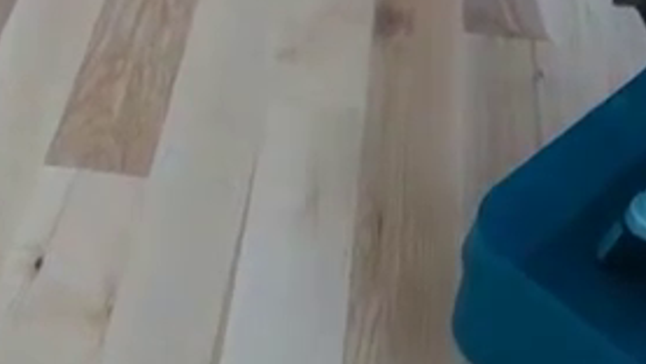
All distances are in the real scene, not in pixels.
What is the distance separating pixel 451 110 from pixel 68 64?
0.584 feet

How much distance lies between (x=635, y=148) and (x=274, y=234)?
0.150m

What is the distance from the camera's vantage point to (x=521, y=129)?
0.360 meters

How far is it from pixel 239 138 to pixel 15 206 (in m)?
0.101

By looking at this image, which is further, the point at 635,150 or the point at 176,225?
the point at 635,150

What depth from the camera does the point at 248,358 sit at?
0.271m

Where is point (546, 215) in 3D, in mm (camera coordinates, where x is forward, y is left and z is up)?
(303, -82, -14)

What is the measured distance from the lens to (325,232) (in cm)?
31.2

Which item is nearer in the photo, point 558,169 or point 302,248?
point 558,169

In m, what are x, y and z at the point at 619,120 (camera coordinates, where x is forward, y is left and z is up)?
(0.298, -0.104, 0.021)

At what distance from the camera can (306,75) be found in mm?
366

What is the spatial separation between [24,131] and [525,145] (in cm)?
22.1

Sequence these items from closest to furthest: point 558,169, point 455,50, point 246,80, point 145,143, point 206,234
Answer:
point 558,169
point 206,234
point 145,143
point 246,80
point 455,50

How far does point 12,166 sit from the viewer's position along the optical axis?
312mm

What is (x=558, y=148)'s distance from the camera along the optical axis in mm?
268

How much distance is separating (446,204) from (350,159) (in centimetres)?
4.4

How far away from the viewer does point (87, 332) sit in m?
0.269

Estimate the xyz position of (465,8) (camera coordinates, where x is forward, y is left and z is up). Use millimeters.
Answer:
(408, -68, 85)

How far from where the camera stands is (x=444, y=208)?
0.327m

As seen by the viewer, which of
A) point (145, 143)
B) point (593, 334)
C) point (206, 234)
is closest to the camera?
point (593, 334)

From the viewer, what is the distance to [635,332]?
0.299 meters

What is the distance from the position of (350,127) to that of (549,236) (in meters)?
0.095
